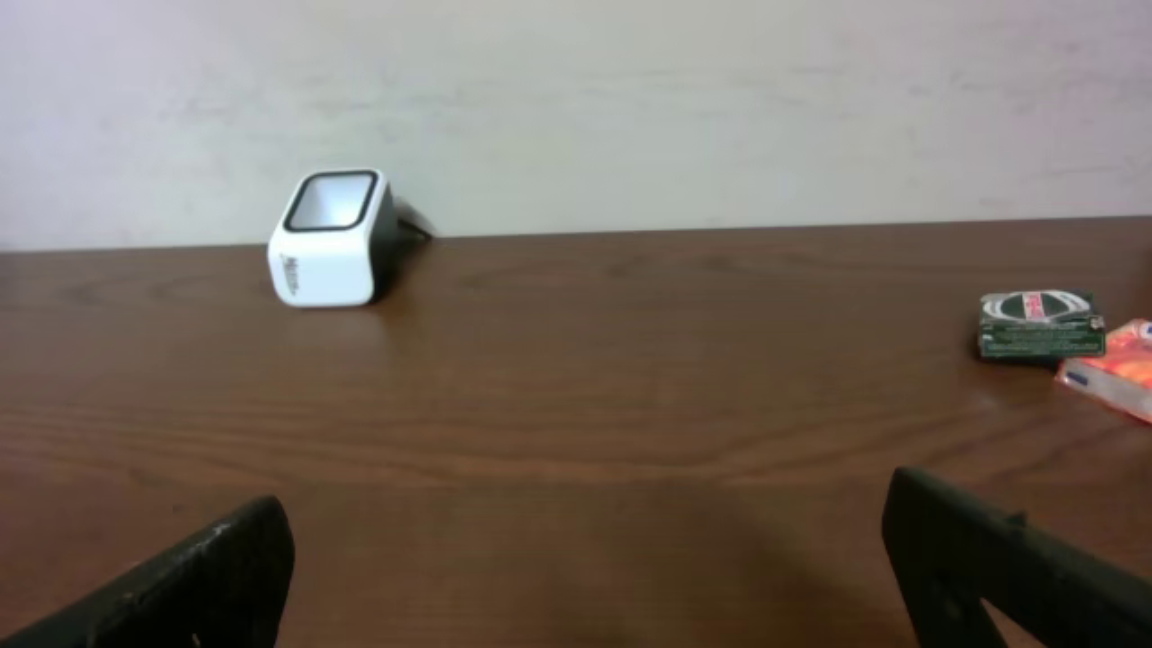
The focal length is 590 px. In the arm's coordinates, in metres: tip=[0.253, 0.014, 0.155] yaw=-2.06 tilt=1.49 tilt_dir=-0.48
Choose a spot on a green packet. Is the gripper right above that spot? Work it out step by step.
Green packet: at (1037, 323)
Going straight down, the gripper lands: below the picture
Gap right in the picture ≈ 0.287 m
Gap up in the picture ≈ 0.256 m
Picture right, in the arm's axes = (cos(yaw), sin(yaw)) = (cos(-2.06), sin(-2.06)) = (-0.470, -0.883)
Picture up, in the arm's axes = (-sin(yaw), cos(yaw)) = (0.883, -0.470)
Move = gap right × picture right + gap up × picture up = 0.287 × (-0.470, -0.883) + 0.256 × (0.883, -0.470) = (0.091, -0.374) m
Target = tip + move = (0.253, 0.014) + (0.091, -0.374) = (0.344, -0.360) m
Distance to move = √(0.091² + (-0.374)²) = 0.385 m
Lined up (within 0.02 m)? 0.385 ≥ 0.02, so no
